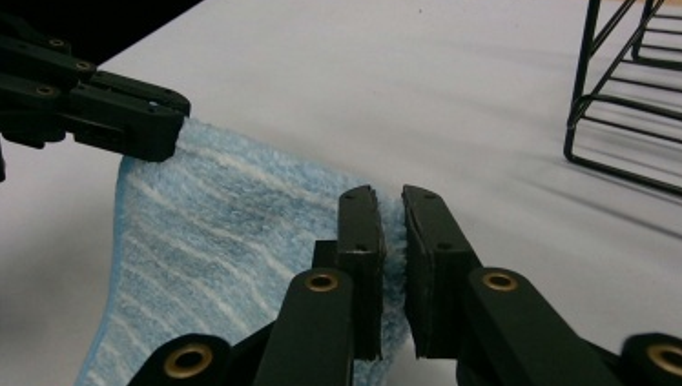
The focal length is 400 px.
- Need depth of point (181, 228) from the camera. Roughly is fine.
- 170 mm
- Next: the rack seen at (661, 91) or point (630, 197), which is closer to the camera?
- Point (630, 197)
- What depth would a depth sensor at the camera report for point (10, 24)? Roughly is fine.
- 176 mm
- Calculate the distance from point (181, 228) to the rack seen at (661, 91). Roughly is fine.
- 283 mm
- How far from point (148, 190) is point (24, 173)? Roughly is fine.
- 285 mm
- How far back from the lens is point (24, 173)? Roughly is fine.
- 370 mm
